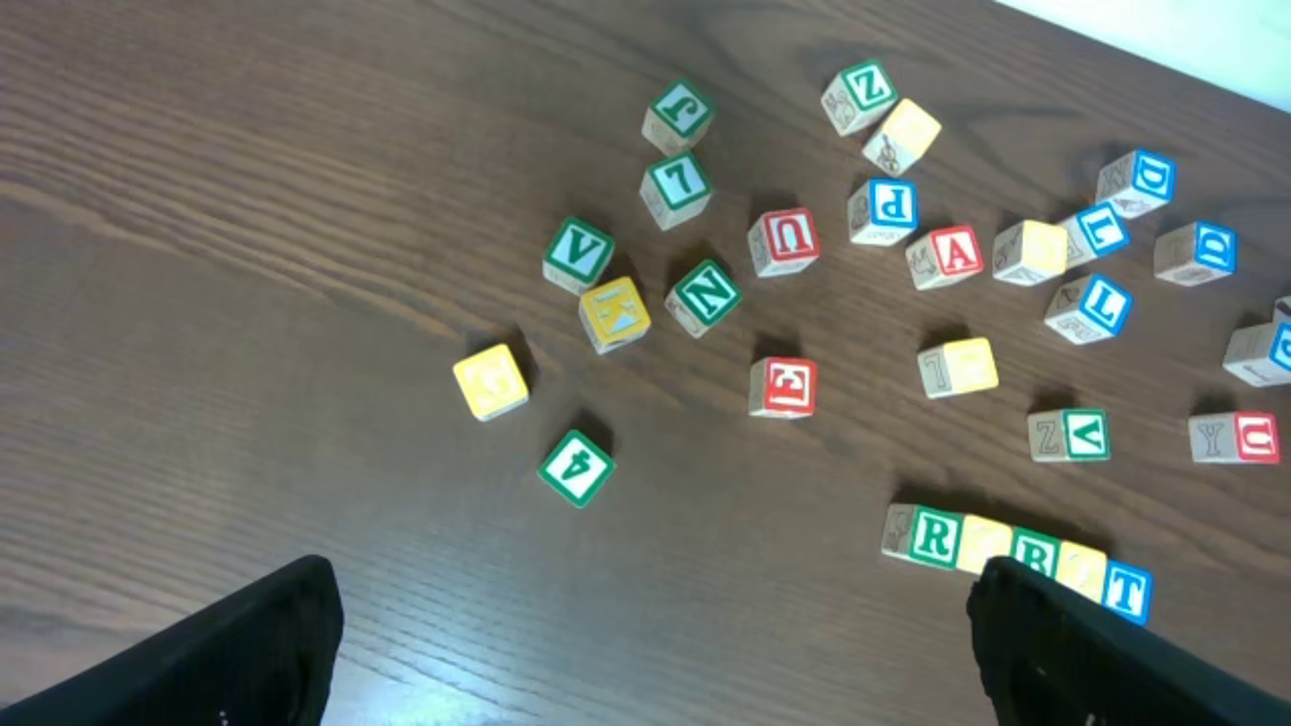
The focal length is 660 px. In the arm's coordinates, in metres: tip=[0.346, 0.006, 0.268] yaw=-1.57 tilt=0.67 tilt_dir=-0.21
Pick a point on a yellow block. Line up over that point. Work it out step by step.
Yellow block: pixel (989, 535)
Spot straight below the gripper: (562, 522)
Error right in the picture ≈ 0.236 m
Error up in the picture ≈ -0.005 m
Picture right, in the arm's axes = (cos(yaw), sin(yaw)) = (cos(-1.57), sin(-1.57)) = (0.001, -1.000)
Picture up, in the arm's axes = (-sin(yaw), cos(yaw)) = (1.000, 0.001)
Move = error right · picture right + error up · picture up = 0.236 · (0.001, -1.000) + (-0.005) · (1.000, 0.001) = (-0.005, -0.236) m
New position = tip + move = (0.346, 0.006) + (-0.005, -0.236) = (0.341, -0.230) m
Distance to move = √((-0.005)² + (-0.236)²) = 0.236 m
Lined up before moving (within 0.02 m)? 0.236 ≥ 0.02, so no
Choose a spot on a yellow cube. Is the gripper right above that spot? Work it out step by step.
Yellow cube: pixel (491, 380)
Spot straight below the gripper: (562, 522)
Error right in the picture ≈ -0.041 m
Error up in the picture ≈ 0.073 m
Picture right, in the arm's axes = (cos(yaw), sin(yaw)) = (cos(-1.57), sin(-1.57)) = (0.001, -1.000)
Picture up, in the arm's axes = (-sin(yaw), cos(yaw)) = (1.000, 0.001)
Move = error right · picture right + error up · picture up = -0.041 · (0.001, -1.000) + 0.073 · (1.000, 0.001) = (0.073, 0.041) m
New position = tip + move = (0.346, 0.006) + (0.073, 0.041) = (0.419, 0.047) m
Distance to move = √(0.073² + 0.041²) = 0.084 m
Lined up (within 0.02 m)? 0.084 ≥ 0.02, so no
